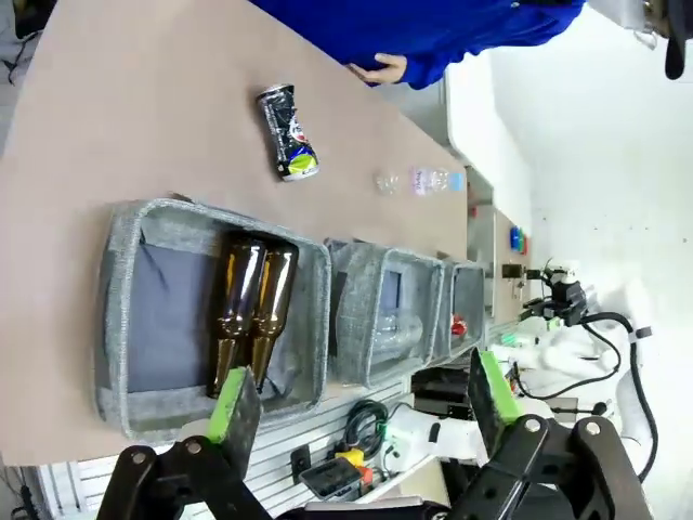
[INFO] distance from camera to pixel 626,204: 270.9 cm.
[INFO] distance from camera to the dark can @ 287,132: 50.0 cm.
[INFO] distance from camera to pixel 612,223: 279.0 cm.
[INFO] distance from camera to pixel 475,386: 13.3 cm.
